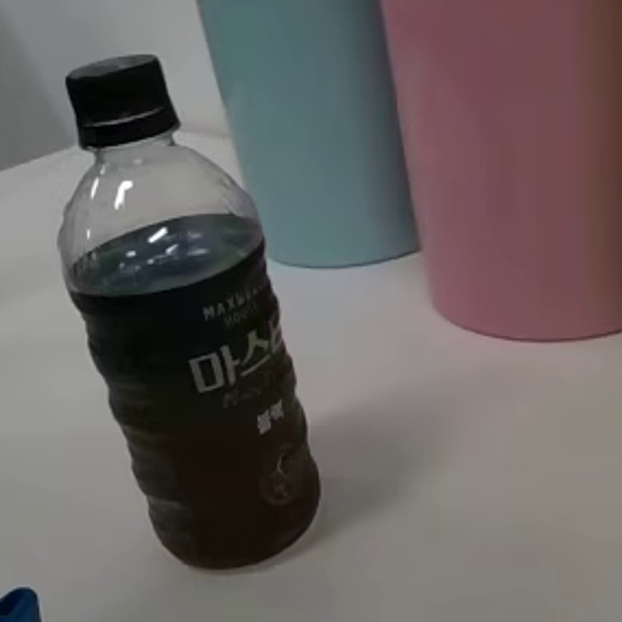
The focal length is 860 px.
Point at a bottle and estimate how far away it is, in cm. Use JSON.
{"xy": [199, 324], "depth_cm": 27.4}
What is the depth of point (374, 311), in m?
0.504
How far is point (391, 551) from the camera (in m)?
0.325
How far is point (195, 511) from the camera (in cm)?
31.2
